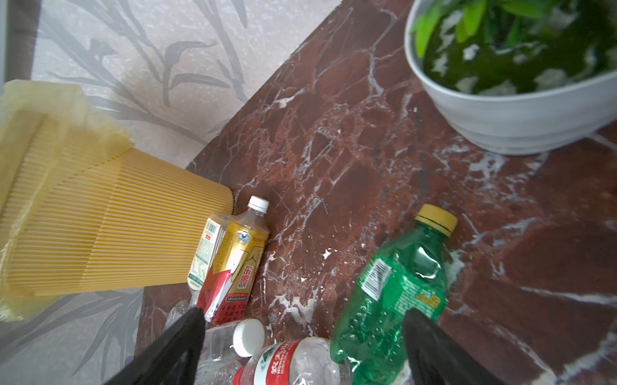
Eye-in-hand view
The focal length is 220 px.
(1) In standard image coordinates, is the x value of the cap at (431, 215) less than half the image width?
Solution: no
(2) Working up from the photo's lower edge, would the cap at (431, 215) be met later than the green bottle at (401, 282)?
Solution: yes
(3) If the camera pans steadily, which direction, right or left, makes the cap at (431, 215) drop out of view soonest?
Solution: left
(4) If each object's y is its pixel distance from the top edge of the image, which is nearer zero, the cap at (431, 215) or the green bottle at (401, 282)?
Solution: the cap
